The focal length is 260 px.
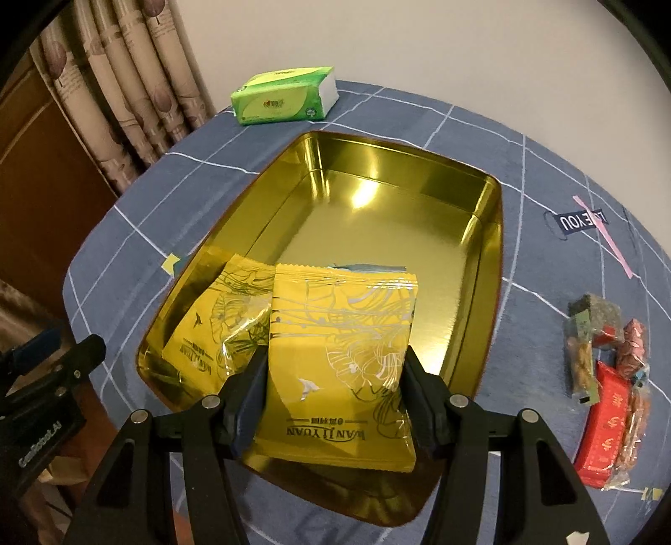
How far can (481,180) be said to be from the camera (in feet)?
0.56

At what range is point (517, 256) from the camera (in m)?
0.18

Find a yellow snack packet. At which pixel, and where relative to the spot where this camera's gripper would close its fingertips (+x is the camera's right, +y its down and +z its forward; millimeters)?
(340,356), offset (1, -7, -25)

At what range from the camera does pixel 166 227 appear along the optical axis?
0.24m

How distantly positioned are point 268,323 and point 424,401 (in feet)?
0.30

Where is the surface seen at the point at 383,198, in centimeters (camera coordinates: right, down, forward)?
(4.4, -7.7, 22.0)

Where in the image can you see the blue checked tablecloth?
(545,167)

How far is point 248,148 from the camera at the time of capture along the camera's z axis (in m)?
0.29

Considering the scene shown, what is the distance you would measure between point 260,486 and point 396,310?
14.0 centimetres

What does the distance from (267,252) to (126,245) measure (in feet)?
0.66

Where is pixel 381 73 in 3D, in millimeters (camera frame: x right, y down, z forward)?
(82, -376, 339)

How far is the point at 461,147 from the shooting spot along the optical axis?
25.8 centimetres

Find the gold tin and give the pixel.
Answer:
(482, 234)

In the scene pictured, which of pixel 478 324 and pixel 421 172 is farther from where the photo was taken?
pixel 421 172

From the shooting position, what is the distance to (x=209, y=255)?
0.16m

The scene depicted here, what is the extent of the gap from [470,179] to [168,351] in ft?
0.84

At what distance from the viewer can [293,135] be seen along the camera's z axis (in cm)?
28.8

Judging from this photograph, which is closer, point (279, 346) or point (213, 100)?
point (279, 346)

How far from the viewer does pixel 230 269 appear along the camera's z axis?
0.560 feet

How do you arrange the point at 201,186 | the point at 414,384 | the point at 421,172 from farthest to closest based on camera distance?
the point at 201,186 > the point at 421,172 > the point at 414,384
